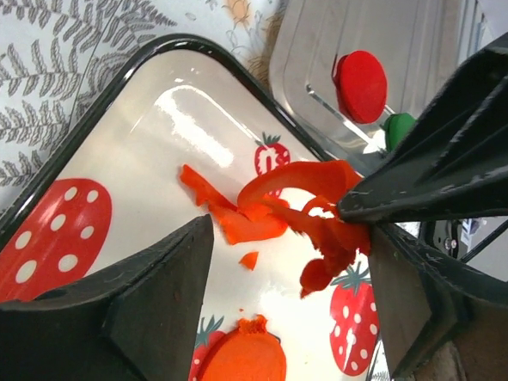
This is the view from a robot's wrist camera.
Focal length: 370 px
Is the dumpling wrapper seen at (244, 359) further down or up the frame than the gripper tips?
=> down
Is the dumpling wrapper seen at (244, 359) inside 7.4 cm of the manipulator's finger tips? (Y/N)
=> N
